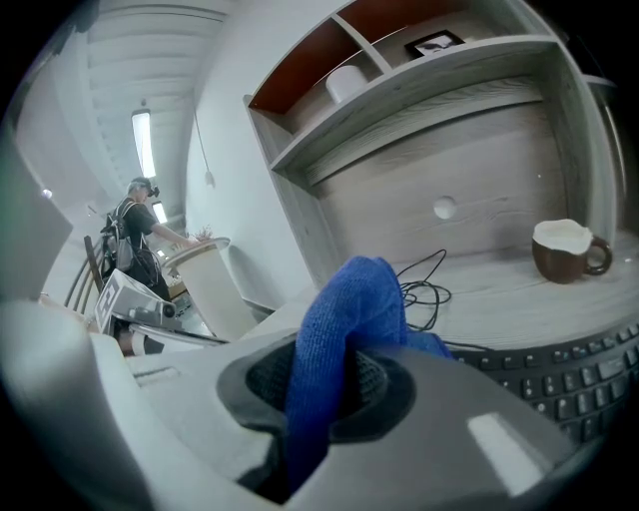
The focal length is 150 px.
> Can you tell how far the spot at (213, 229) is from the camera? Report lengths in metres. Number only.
1.480
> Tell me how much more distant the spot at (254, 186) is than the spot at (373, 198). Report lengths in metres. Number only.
0.374
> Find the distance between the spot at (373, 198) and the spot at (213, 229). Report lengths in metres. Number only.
1.767
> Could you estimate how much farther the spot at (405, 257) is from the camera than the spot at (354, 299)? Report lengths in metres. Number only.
0.265
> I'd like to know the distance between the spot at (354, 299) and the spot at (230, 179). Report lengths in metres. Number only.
1.119
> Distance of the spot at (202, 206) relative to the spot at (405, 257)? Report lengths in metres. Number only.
2.088
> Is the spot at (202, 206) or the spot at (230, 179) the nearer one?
spot at (230, 179)
